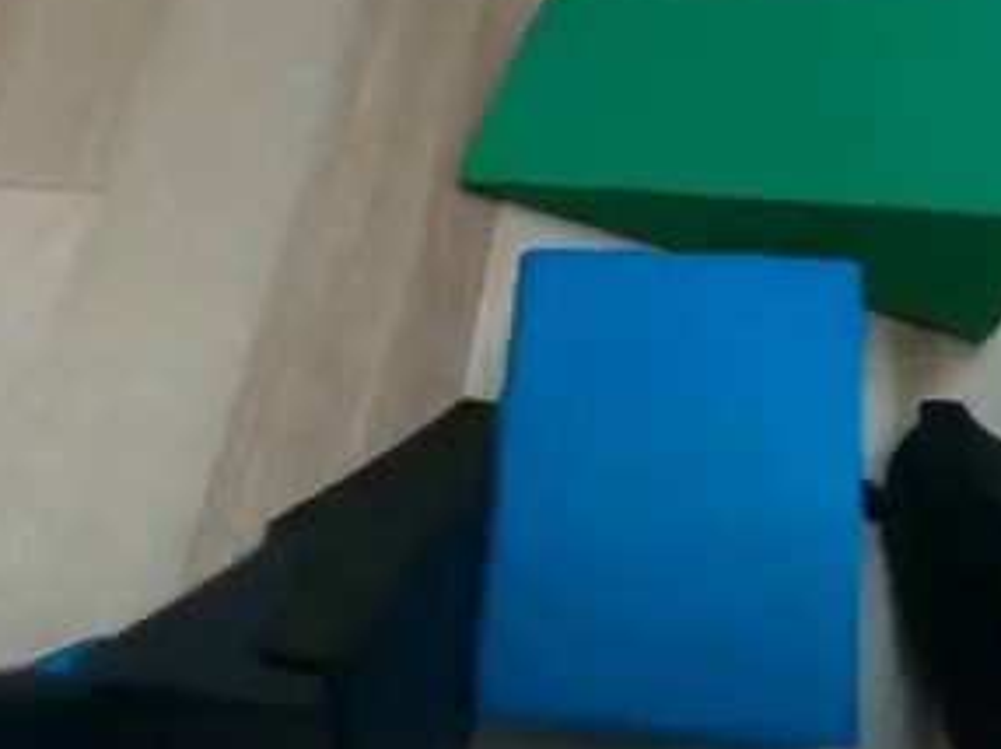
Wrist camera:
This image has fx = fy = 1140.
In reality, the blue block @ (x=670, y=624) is 2.7cm wide.
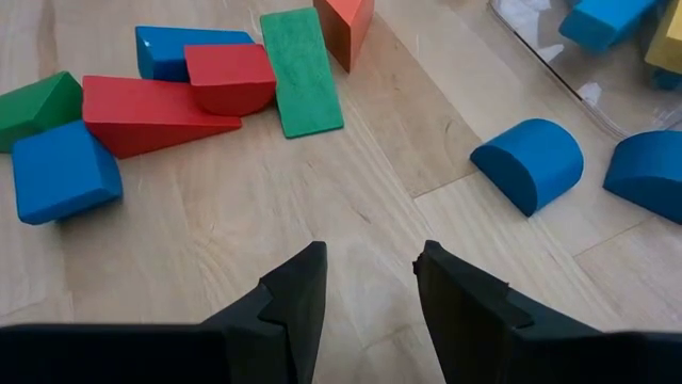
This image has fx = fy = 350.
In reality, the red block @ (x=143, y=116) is 3.3cm wide.
